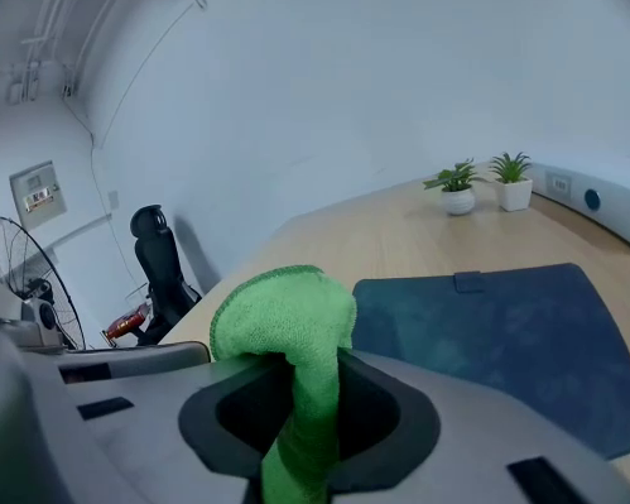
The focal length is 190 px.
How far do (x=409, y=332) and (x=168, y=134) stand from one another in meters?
1.54

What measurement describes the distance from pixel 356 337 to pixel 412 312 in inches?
1.91

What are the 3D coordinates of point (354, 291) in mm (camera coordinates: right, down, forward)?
(40, 40, 191)

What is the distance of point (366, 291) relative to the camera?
0.602 ft

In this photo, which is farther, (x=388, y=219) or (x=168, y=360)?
(x=388, y=219)

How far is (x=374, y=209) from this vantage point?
0.51m

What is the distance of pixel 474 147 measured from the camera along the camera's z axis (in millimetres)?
551

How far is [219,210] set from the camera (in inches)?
42.86

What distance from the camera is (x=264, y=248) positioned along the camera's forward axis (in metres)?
0.58

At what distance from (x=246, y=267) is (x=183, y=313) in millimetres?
1012

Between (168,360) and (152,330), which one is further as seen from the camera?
(152,330)

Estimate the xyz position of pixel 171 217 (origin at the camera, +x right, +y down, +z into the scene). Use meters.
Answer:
(-1.136, -0.273, 1.288)

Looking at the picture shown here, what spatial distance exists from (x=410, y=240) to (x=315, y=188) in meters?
0.64

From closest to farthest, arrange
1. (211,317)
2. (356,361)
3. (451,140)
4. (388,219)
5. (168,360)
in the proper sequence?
(356,361)
(168,360)
(211,317)
(388,219)
(451,140)

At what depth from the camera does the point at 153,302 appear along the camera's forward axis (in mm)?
1009

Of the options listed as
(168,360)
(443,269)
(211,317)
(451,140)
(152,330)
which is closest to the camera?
(168,360)

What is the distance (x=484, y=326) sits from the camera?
3.88 inches

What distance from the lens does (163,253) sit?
1074mm

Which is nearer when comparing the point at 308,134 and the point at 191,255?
the point at 308,134

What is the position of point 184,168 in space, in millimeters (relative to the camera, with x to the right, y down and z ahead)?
(-829, -537, 1027)

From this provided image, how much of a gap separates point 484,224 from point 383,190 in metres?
0.50

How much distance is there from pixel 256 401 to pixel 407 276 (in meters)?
0.20

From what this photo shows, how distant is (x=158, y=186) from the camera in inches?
46.26
